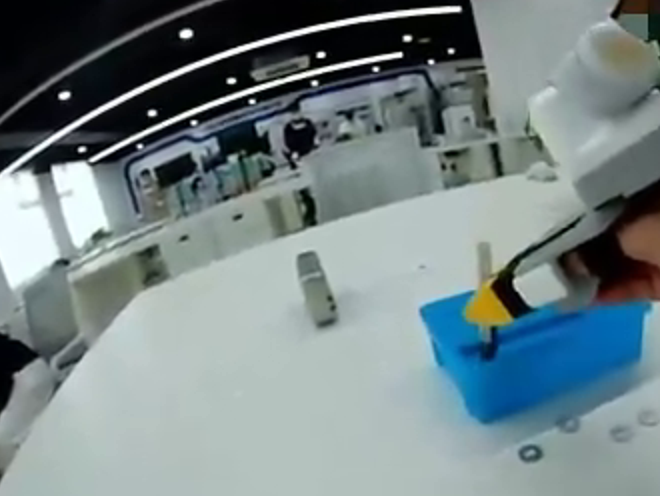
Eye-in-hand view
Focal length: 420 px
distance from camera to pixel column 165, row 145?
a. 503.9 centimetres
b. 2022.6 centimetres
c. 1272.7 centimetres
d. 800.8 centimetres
a

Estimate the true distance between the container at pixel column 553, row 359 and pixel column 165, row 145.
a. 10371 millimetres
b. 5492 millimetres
b

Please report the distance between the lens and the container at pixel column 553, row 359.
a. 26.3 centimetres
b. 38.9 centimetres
a

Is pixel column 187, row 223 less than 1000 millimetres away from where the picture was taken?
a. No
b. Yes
a

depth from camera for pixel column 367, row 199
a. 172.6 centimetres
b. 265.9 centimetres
a

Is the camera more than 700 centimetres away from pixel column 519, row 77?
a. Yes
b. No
b

